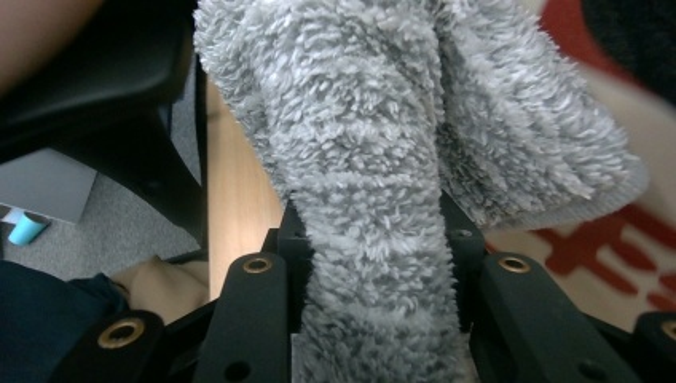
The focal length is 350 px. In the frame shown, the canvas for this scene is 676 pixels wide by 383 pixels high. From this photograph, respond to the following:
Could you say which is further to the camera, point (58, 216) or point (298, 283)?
point (58, 216)

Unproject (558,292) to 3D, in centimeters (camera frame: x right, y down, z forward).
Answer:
(4.2, 1.9, 6.4)

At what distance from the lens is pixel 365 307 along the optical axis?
71 millimetres

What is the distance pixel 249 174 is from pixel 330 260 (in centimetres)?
22.8

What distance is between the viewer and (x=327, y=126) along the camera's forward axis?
72mm

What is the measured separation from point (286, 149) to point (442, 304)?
0.154 feet

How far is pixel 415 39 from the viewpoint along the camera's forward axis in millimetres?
72

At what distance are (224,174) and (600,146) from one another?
26.5 centimetres

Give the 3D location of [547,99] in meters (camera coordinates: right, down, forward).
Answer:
(0.055, -0.024, 0.089)

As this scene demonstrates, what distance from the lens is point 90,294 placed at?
10.57 inches

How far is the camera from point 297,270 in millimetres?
80

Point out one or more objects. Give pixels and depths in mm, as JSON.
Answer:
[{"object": "red lettering", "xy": [595, 240], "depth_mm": 195}]

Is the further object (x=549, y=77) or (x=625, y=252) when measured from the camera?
(x=625, y=252)

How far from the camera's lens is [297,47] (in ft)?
0.23

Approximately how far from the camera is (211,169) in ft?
0.99

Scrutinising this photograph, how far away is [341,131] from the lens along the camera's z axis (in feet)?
0.23

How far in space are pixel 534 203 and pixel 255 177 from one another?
22.2 cm
